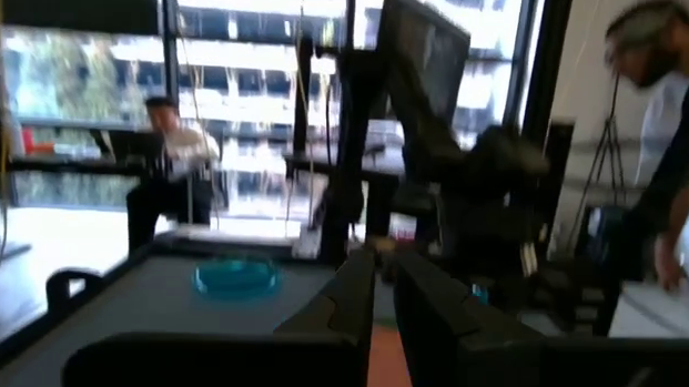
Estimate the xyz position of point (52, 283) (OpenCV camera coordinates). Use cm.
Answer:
(-44.7, 13.8, 54.5)

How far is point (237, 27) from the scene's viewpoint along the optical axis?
296.5cm

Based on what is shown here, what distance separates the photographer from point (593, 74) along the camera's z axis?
300.5 cm

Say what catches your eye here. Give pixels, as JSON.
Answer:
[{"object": "person", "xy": [666, 161]}]

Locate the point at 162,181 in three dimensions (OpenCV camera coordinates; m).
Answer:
(-1.018, -0.068, 2.008)

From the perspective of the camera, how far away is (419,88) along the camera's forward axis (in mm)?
548

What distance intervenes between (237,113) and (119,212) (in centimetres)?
135.5

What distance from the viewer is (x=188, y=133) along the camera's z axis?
2.29 meters

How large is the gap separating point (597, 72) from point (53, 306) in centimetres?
376.1

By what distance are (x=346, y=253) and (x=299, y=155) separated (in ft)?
1.89

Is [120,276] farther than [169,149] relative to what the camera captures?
No

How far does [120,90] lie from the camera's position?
298.9cm

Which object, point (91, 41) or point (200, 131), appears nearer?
point (200, 131)

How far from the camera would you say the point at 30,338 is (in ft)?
1.45

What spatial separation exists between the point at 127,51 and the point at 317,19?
157.9 centimetres

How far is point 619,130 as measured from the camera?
3.15m

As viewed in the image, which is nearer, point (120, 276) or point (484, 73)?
point (120, 276)

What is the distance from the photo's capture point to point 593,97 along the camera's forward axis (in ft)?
10.03
